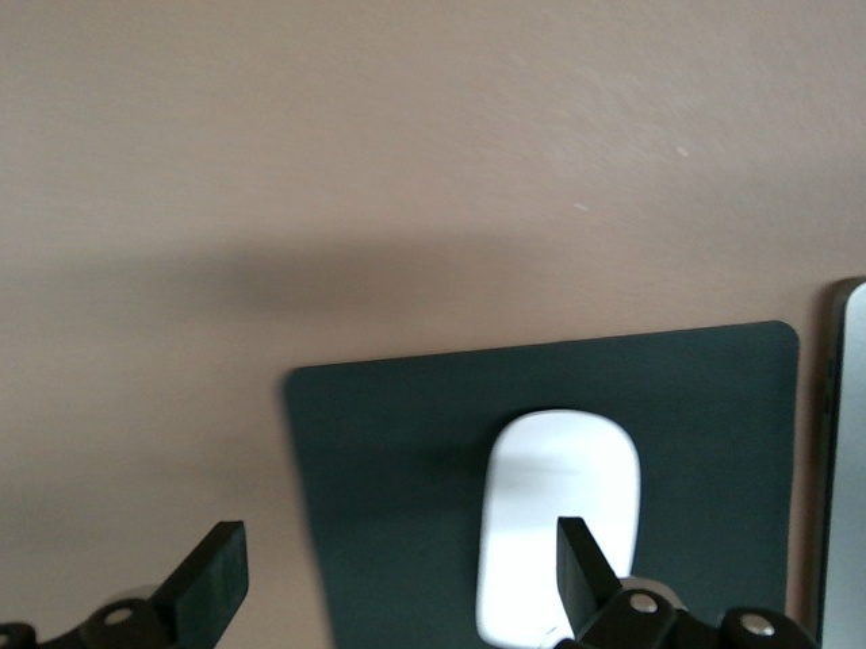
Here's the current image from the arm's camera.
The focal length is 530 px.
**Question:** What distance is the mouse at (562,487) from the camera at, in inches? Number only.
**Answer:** 8.2

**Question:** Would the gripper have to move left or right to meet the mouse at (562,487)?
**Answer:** right

